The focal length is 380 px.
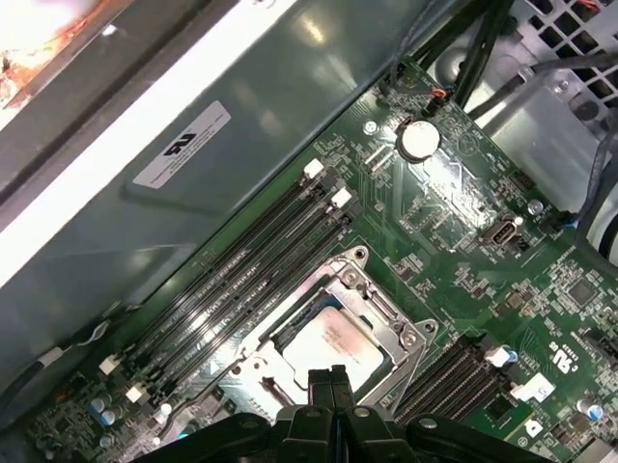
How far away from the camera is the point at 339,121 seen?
0.694 ft

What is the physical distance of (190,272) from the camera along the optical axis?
21.2 centimetres

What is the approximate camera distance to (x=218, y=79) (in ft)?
0.210

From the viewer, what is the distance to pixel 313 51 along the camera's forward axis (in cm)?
11.5

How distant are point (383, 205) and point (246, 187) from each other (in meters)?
0.075

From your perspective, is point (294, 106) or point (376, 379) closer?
point (294, 106)

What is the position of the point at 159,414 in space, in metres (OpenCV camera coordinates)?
(-0.082, 0.099, 0.211)

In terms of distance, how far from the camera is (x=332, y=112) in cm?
20.4

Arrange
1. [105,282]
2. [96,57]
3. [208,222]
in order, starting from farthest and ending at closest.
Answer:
[208,222] → [105,282] → [96,57]

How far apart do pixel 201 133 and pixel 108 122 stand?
0.041 meters

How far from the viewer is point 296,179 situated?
20.9 centimetres

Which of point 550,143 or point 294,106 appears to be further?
point 550,143

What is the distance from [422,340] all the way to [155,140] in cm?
18.1

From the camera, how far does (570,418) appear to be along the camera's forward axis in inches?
8.23

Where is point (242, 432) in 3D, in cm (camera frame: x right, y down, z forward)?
(-1.7, 5.1, 9.9)

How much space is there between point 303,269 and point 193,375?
0.086 m

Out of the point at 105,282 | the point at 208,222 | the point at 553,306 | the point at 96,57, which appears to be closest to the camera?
the point at 96,57

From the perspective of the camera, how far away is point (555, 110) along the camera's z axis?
0.222 metres

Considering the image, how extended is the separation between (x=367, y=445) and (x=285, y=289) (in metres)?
0.124

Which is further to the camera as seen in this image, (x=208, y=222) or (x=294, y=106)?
(x=208, y=222)

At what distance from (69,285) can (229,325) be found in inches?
3.99

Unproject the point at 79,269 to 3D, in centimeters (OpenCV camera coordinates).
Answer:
(-6.9, 1.0, 11.6)

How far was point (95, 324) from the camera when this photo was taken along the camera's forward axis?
18.8cm
